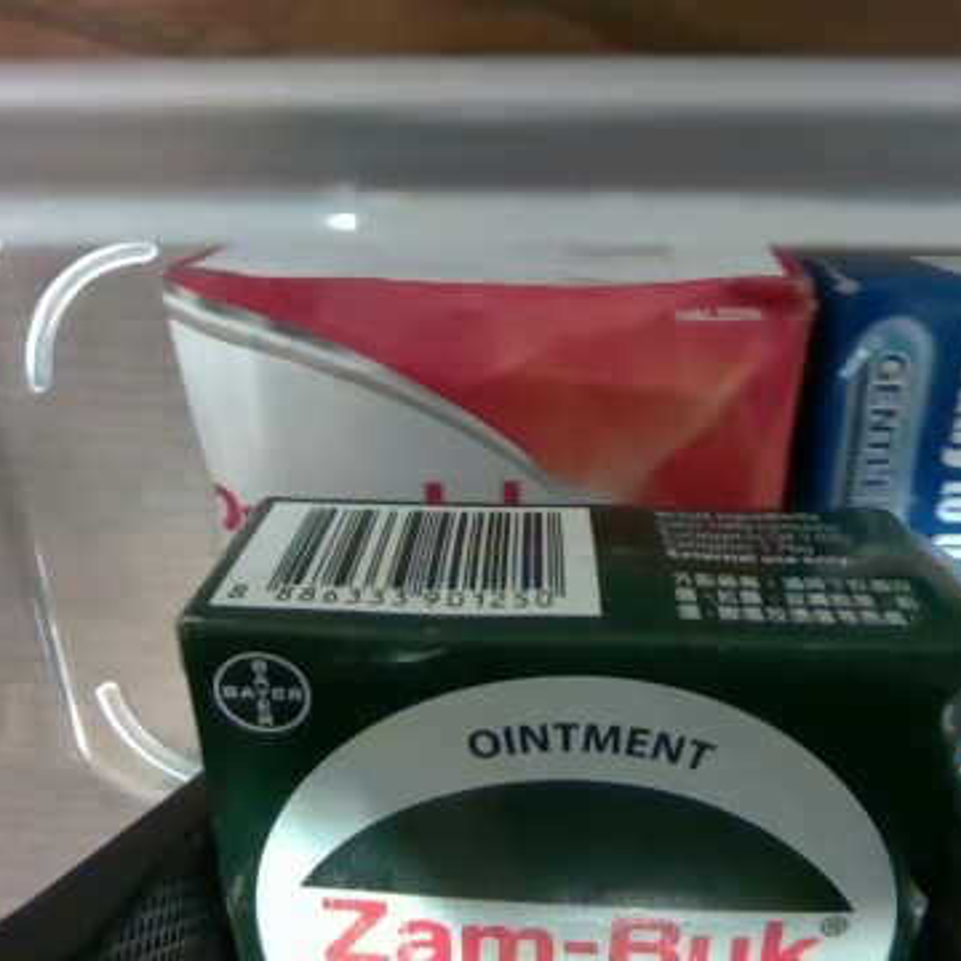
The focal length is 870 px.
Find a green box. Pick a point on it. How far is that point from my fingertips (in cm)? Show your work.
Where the fingertips would meet: pixel (544, 789), depth ~ 9.5 cm
Green box: pixel (580, 722), depth ~ 6.5 cm
Forward = object depth - fingertip depth = 6.5 - 9.5 = -3.0 cm
Right of the fingertips ~ 0.3 cm
Down from the fingertips ~ -1.6 cm
Total distance = sqrt(forward**2 + right**2 + down**2) = sqrt((-3.0)**2 + 0.3**2 + (-1.6)**2) = 3.4 cm
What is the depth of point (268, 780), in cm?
6.9
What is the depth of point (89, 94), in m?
0.121
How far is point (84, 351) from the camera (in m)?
0.133
